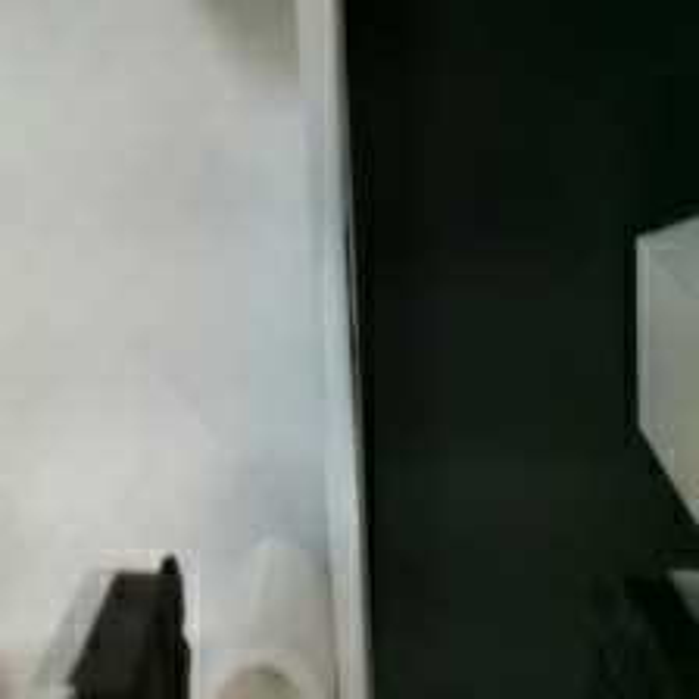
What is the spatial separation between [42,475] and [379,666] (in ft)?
0.336

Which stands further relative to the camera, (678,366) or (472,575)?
(472,575)

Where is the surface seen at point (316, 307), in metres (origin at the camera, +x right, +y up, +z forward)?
(-0.010, 0.005, 0.126)

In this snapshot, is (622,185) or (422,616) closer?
(622,185)

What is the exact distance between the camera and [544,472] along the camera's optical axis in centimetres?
13.5

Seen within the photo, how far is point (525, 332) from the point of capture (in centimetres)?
12.6

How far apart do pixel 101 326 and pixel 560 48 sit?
0.119 m

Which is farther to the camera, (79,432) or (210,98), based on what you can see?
(79,432)

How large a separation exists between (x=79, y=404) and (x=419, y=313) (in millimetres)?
93

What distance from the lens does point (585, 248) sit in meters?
0.121

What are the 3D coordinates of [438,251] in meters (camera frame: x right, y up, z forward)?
(0.021, 0.013, 0.122)

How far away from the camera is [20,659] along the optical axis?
155mm

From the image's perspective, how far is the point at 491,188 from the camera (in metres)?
0.118

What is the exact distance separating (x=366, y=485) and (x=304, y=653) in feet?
0.098

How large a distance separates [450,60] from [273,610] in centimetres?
8.9

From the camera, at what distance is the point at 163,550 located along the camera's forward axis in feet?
0.473

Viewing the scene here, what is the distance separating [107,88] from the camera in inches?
4.57

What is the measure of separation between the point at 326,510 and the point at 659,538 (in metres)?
0.093

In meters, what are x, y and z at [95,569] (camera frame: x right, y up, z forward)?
(-0.077, -0.038, 0.147)

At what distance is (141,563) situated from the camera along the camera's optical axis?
0.145 metres

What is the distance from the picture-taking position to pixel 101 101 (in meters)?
0.117
